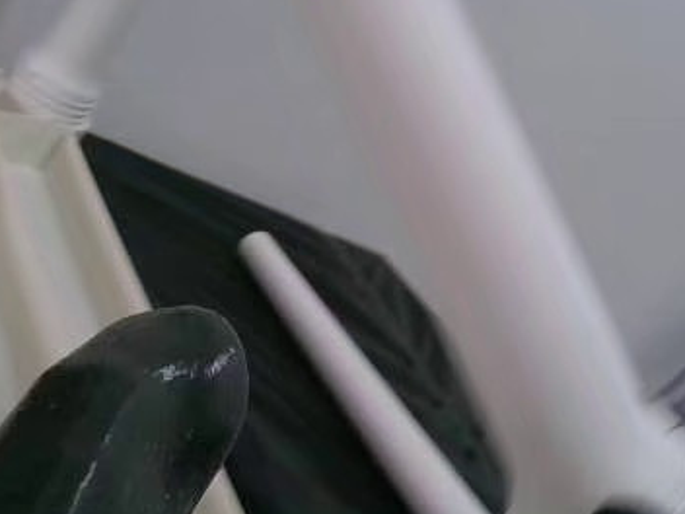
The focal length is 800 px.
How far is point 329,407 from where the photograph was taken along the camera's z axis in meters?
0.497

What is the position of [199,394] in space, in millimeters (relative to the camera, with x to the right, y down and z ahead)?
(-15, 14, 83)

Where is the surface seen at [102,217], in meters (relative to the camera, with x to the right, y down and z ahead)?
(-0.125, -0.020, 0.423)

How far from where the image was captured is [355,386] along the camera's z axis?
0.505m

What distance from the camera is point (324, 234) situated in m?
0.761

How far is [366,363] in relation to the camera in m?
0.528

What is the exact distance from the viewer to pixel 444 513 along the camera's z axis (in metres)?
0.438

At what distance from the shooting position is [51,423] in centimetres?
6.7

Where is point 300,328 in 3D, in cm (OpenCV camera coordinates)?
(-2.7, 4.9, 54.3)

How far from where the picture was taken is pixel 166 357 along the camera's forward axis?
0.259 ft

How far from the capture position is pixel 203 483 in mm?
93

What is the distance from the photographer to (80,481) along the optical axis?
0.061m
